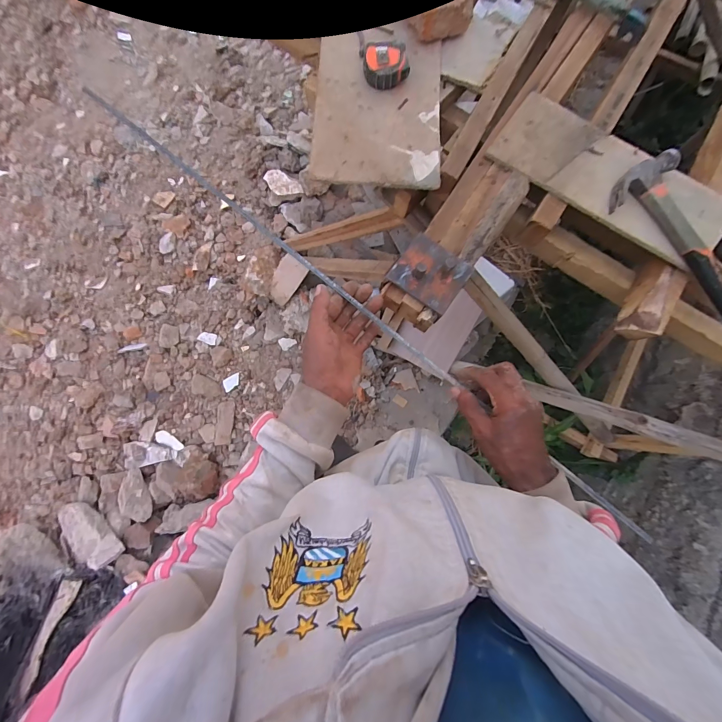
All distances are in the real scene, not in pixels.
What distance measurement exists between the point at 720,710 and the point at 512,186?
1.821 feet

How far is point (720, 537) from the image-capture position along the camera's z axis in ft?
3.325

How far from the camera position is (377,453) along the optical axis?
0.423m

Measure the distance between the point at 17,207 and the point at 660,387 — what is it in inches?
122.07

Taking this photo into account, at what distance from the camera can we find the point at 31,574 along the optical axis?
120.8 centimetres

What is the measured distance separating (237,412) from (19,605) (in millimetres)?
994

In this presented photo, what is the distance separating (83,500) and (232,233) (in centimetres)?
126.0

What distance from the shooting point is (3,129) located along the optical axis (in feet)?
5.594

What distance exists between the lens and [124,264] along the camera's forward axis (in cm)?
154.1

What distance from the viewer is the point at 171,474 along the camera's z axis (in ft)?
4.372

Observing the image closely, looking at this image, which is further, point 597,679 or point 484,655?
point 484,655

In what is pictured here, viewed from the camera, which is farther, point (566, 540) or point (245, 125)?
point (245, 125)

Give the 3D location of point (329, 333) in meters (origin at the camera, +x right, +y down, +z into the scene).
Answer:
(-0.036, -0.031, 0.381)

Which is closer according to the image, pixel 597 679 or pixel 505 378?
pixel 597 679

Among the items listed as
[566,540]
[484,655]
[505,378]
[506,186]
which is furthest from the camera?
[506,186]

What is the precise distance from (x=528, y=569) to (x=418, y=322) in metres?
0.353

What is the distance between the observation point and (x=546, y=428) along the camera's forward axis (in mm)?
1384

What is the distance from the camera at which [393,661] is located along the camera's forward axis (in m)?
0.118

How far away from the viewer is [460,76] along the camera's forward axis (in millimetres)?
558

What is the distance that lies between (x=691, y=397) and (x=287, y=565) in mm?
1745

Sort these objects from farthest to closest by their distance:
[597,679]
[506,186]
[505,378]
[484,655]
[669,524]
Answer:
[669,524], [506,186], [505,378], [484,655], [597,679]

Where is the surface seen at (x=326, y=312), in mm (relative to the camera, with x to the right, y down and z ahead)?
(-41, -57, 394)

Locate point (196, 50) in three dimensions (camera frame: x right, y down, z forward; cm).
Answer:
(-89.5, -169.0, 181.2)
